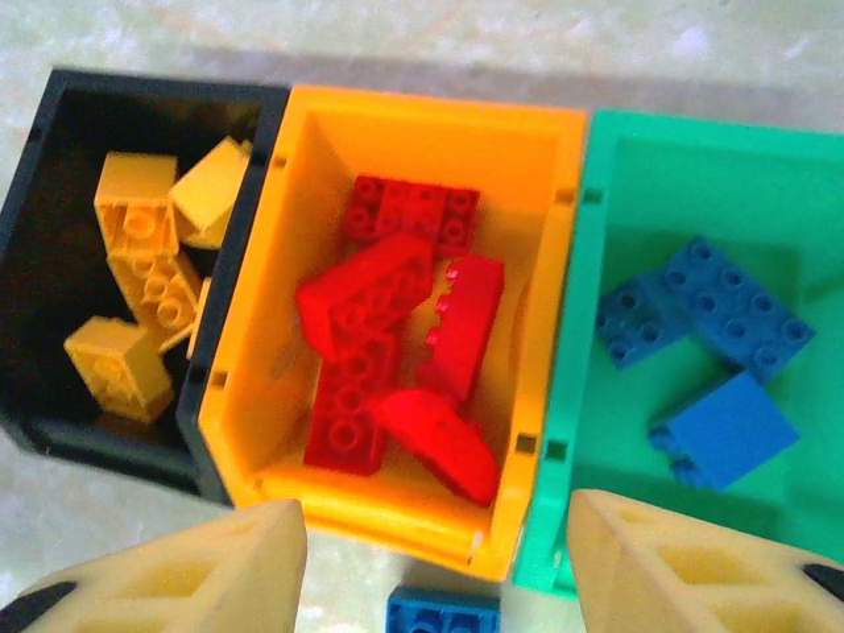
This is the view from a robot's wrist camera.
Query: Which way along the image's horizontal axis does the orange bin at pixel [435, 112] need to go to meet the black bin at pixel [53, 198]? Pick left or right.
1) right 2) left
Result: 2
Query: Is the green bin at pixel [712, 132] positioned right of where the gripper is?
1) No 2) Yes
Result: 2
